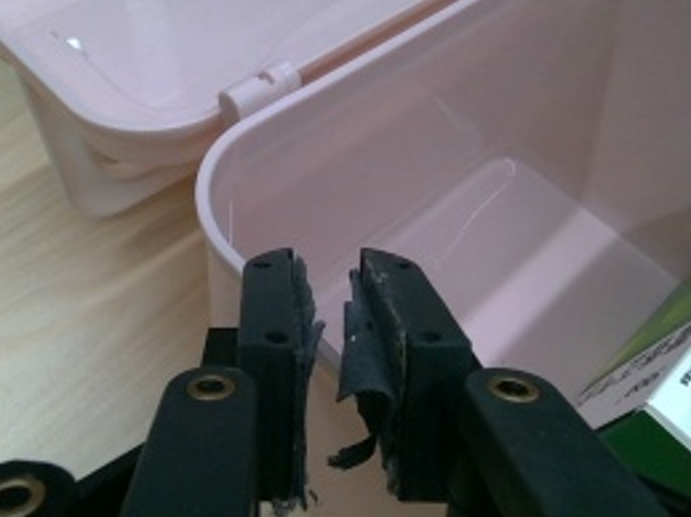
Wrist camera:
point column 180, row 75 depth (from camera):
0.185 m
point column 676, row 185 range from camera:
0.273 m
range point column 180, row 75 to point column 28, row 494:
0.156 m
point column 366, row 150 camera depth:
0.192 m
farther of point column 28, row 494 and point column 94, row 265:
point column 94, row 265
